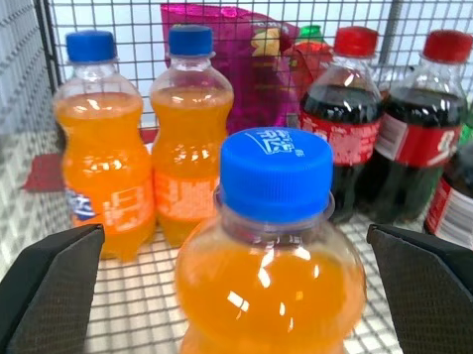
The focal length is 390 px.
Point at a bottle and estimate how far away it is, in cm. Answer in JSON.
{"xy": [271, 300], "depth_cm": 10.2}
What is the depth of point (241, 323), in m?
0.105
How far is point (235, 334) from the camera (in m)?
0.106
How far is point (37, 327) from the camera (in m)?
0.064
